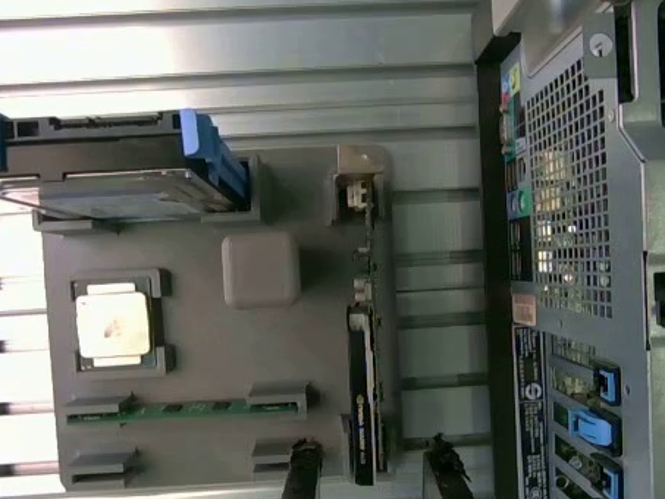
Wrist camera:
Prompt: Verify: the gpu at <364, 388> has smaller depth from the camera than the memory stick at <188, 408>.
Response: yep

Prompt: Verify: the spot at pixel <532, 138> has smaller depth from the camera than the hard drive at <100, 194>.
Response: nope

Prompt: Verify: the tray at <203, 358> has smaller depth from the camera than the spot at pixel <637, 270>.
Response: nope

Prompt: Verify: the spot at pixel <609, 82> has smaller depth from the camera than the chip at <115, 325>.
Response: yep

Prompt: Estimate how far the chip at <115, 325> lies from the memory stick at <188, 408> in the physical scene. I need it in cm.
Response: 6.6 cm

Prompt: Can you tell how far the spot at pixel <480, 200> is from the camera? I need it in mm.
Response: 369 mm

